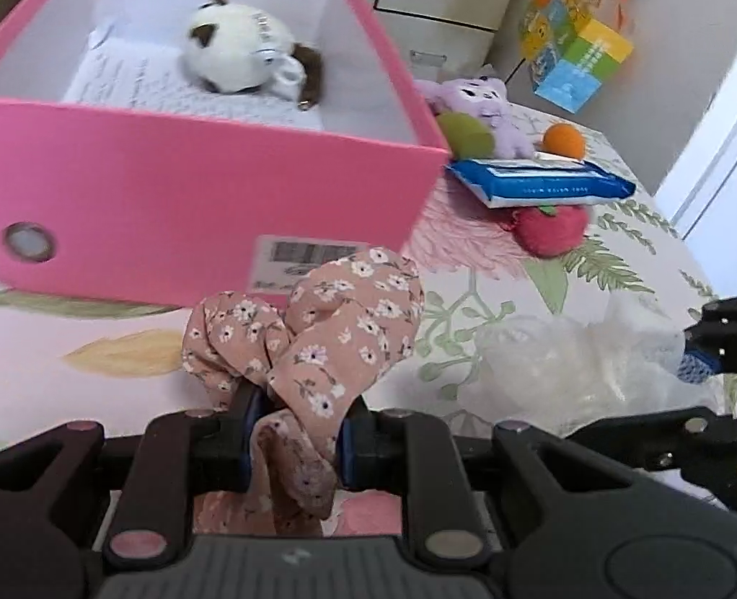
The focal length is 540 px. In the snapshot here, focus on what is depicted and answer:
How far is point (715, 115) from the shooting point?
0.706 metres

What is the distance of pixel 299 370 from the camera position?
127 millimetres

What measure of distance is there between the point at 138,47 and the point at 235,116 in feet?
0.421

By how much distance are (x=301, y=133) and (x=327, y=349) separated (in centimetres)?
9.2

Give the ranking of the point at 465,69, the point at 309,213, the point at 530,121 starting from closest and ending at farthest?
the point at 309,213, the point at 530,121, the point at 465,69

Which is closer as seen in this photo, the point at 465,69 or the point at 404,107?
the point at 404,107

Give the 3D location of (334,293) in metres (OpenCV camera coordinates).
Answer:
(-0.009, -0.002, 0.150)

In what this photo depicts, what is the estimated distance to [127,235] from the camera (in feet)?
0.684

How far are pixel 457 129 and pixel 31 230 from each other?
0.320 metres

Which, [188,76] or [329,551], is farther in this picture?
[188,76]

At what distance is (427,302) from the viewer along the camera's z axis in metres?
0.312

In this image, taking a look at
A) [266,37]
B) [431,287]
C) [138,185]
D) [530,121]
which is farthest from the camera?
[530,121]

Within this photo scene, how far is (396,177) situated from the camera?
21.2 cm

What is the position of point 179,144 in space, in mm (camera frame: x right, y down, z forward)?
(-67, -56, 179)

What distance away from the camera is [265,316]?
0.493ft

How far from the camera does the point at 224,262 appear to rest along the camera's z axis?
23.2 cm

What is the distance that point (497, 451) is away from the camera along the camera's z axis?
3.88 inches

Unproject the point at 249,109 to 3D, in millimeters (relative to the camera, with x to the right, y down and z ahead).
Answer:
(-88, -143, 380)

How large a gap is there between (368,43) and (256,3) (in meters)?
0.153

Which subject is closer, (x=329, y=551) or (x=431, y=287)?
(x=329, y=551)

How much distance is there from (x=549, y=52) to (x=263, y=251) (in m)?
0.888

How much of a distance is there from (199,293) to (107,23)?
11.60 inches

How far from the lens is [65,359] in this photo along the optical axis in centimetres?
21.4
